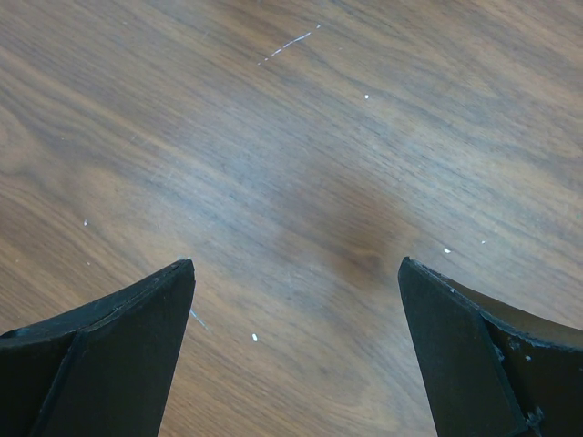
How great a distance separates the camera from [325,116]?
223mm

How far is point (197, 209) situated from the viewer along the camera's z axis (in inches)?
9.71

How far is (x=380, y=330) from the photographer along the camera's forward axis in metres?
0.233

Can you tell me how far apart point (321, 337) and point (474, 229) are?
0.119 metres

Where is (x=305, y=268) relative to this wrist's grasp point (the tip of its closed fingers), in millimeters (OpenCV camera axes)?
(6, 11, 88)

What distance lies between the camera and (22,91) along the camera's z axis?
261mm

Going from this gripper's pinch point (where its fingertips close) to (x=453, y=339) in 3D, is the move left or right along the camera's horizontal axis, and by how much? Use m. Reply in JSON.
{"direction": "right", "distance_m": 0.044}

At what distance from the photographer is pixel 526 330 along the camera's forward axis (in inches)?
2.88

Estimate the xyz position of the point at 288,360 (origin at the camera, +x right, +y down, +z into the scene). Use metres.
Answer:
(-0.007, 0.094, 0.247)

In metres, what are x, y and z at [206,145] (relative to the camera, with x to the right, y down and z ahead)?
(-0.062, -0.053, 0.240)

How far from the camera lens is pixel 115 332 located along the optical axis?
8.7 cm

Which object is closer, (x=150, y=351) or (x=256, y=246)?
(x=150, y=351)

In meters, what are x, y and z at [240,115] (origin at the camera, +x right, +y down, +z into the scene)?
(-0.038, -0.071, 0.233)

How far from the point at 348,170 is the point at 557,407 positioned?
0.579ft

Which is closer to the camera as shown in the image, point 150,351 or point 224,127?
point 150,351

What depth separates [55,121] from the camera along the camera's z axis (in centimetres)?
25.9

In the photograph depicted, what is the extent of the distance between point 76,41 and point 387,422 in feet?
1.114

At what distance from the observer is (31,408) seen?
62 mm

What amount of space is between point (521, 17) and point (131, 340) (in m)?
0.245

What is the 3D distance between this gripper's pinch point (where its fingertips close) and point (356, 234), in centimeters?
8.8

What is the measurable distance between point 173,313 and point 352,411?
0.562ft

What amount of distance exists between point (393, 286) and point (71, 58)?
0.894 ft

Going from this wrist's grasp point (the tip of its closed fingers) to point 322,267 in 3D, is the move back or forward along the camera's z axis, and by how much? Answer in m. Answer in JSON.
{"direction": "forward", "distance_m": 0.085}

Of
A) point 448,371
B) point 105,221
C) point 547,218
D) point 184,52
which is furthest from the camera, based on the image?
point 105,221

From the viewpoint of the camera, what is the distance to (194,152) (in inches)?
9.53

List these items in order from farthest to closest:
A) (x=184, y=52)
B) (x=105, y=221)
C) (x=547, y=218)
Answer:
1. (x=105, y=221)
2. (x=184, y=52)
3. (x=547, y=218)

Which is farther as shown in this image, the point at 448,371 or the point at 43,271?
the point at 43,271
